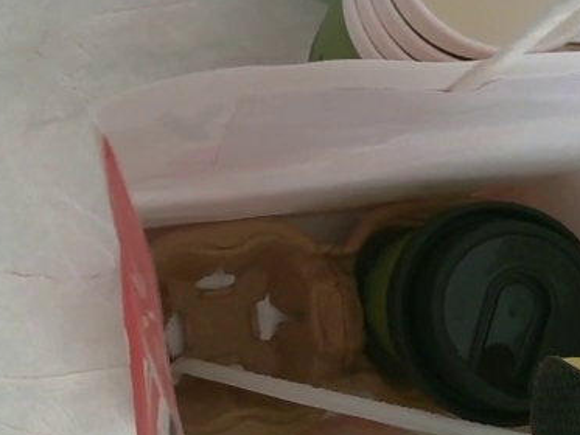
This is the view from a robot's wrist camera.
depth of the cardboard cup holder at 254,306 - 32.4 cm.
distance from camera to the takeout coffee at 498,306 - 24.5 cm.
the spot at 487,55 → the cardboard cup holder at 254,306 length - 17.1 cm.
larger camera distance the spot at 487,55 or the spot at 45,379 - The spot at 45,379.
the spot at 17,109 distance from viewpoint - 32.3 cm.
camera range to the spot at 277,291 - 32.3 cm.
distance camera to the spot at 5,432 - 30.8 cm.
